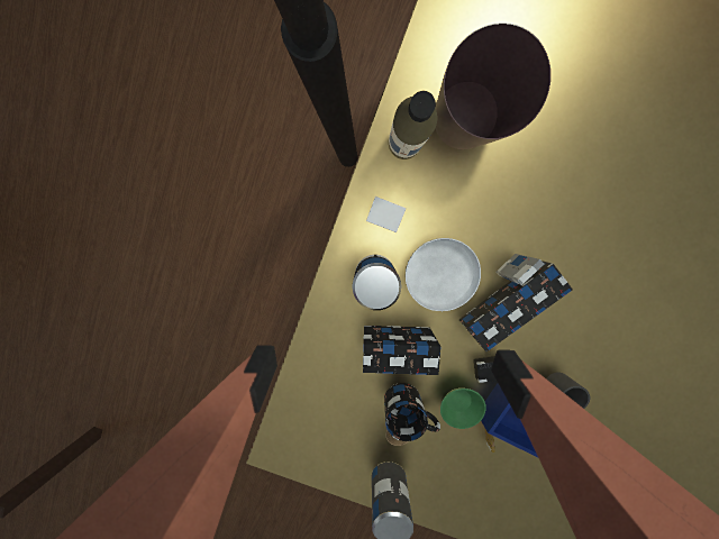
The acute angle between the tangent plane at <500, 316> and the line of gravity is 90°.
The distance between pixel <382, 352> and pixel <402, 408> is 187 mm.
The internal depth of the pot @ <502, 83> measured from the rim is 113 mm.
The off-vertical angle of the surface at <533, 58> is 6°.
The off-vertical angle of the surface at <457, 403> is 90°.
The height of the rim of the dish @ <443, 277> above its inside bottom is 19 mm.
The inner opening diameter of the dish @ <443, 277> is 130 mm.
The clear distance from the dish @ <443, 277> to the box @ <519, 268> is 37 mm.
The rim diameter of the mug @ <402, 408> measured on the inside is 73 mm.
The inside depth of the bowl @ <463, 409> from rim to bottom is 25 mm.
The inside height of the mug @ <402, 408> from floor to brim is 63 mm.
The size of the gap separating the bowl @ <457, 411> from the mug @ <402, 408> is 9 mm.
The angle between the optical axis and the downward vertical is 10°.
